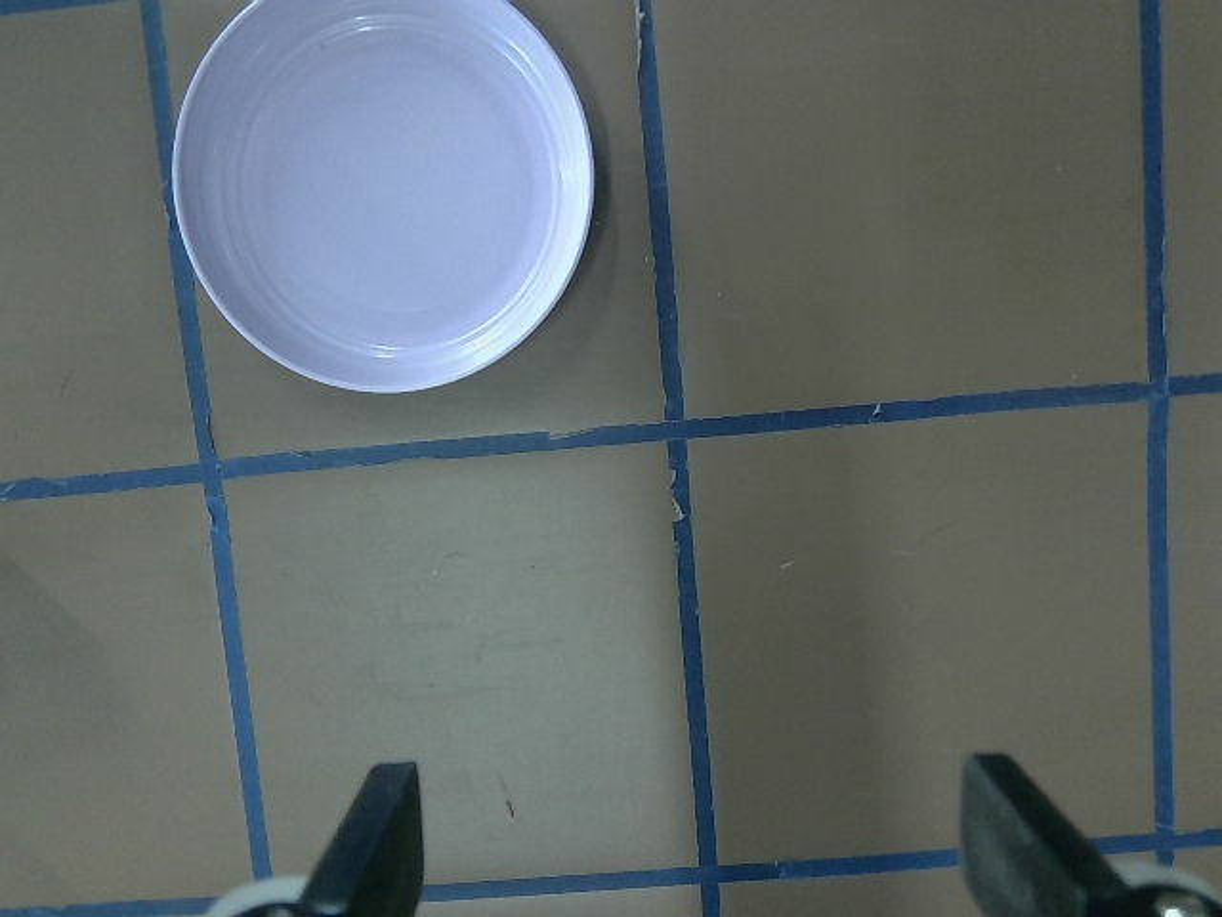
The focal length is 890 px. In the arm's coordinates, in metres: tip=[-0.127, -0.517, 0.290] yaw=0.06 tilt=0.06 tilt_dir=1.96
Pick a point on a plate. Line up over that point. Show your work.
Plate: pixel (384, 163)
Going straight down, the gripper lands at: (657, 542)
Gap right in the image ≈ -0.133 m
Gap up in the image ≈ 0.192 m
Image right, in the arm's axes = (cos(yaw), sin(yaw)) = (cos(0.06), sin(0.06)) = (0.998, 0.060)
Image up, in the arm's axes = (-sin(yaw), cos(yaw)) = (-0.060, 0.998)
Move = gap right × image right + gap up × image up = -0.133 × (0.998, 0.060) + 0.192 × (-0.060, 0.998) = (-0.144, 0.184) m
Goal = tip + move = (-0.127, -0.517) + (-0.144, 0.184) = (-0.271, -0.333) m
Distance to move = √((-0.144)² + 0.184²) = 0.234 m
Lined up before moving (within 0.02 m)? 0.234 ≥ 0.02, so no
